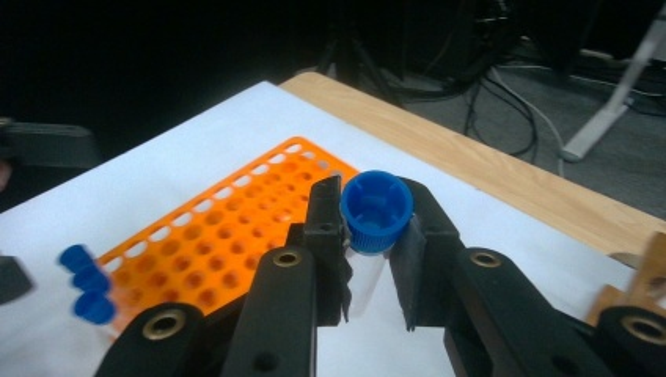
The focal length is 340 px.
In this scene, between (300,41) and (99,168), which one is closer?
(99,168)

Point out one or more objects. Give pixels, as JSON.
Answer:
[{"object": "blue-capped test tube", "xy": [376, 215]}]

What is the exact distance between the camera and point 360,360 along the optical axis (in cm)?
26.2

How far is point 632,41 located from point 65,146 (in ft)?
7.34

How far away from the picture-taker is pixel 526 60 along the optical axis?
5.809 ft

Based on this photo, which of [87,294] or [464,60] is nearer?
[87,294]

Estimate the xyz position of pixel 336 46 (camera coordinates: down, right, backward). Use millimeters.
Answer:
(-626, 20, -1508)

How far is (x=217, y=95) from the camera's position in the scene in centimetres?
124.8

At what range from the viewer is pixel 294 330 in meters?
0.05

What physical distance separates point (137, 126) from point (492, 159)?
40.59 inches

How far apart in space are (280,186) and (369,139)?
165 millimetres

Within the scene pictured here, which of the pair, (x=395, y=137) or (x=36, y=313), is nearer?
(x=36, y=313)

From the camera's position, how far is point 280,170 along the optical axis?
0.35m

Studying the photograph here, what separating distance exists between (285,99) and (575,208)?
16.22 inches

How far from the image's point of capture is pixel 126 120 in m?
1.02

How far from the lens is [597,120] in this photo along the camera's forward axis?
1.35 meters

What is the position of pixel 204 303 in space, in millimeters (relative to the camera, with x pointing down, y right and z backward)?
(89, -98, -261)

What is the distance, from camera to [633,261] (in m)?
0.31
